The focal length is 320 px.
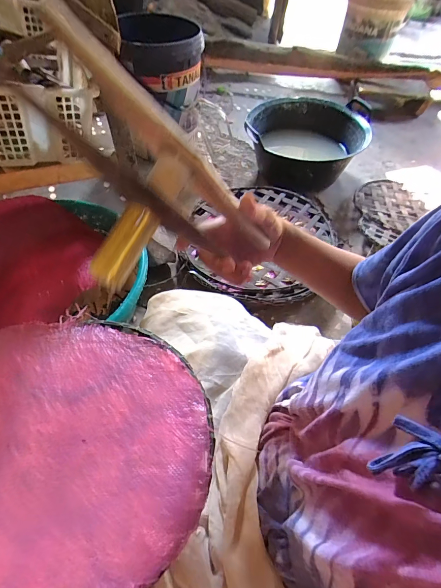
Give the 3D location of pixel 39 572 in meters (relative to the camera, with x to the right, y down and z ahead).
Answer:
(-0.187, 0.287, 0.330)

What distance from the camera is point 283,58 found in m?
1.748

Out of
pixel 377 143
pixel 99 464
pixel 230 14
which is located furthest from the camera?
pixel 230 14

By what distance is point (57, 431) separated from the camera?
16.31 inches

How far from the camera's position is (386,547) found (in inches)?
8.65

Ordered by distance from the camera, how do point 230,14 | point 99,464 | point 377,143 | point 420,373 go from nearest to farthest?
point 420,373 → point 99,464 → point 377,143 → point 230,14

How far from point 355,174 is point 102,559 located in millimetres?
1347

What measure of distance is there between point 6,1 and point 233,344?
3.459 ft

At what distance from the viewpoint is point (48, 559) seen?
0.337m

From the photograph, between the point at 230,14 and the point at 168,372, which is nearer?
the point at 168,372

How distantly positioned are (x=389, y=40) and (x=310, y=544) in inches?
83.95

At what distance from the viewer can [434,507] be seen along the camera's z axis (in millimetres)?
211

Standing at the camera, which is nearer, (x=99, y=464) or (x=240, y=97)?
(x=99, y=464)

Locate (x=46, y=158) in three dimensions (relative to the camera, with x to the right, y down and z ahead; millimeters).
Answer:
(-399, -312, 737)

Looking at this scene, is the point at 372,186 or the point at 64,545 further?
the point at 372,186

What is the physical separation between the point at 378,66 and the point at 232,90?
70.4 cm

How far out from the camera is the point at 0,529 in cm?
35.3

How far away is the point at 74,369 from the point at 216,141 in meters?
1.213

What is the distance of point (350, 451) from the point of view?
0.282 meters

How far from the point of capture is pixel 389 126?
1.457 metres

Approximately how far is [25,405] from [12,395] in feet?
0.082

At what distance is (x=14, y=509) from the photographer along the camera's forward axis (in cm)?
36.5

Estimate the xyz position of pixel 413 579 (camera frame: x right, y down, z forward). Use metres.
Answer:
(0.115, 0.169, 0.190)
